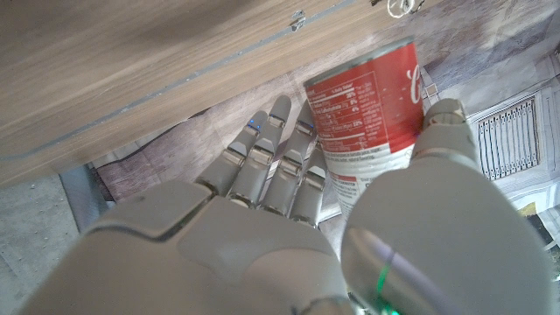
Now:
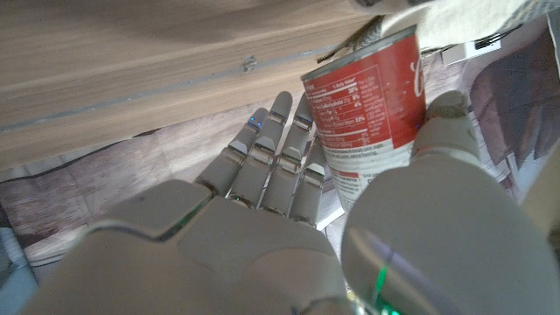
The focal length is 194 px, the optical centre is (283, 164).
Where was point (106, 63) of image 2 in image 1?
[172, 44]
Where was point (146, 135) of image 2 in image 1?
[199, 115]
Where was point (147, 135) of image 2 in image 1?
[200, 115]
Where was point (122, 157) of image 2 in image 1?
[182, 137]
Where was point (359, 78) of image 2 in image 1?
moved
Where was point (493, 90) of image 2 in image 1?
out of view
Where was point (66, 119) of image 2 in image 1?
[141, 106]
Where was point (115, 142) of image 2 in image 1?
[175, 124]
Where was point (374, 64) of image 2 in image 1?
moved
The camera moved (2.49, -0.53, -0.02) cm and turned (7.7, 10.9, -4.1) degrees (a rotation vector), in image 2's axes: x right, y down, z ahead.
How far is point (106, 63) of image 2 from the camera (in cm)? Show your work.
Match in image 1: (172, 44)
Lens distortion: small, but non-square pixels can throw off triangulation
Depth by eye ≈ 16.5 cm
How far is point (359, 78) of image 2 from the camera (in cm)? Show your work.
Match in image 1: it moved, so can't triangulate
Depth by eye ≈ 8.9 cm
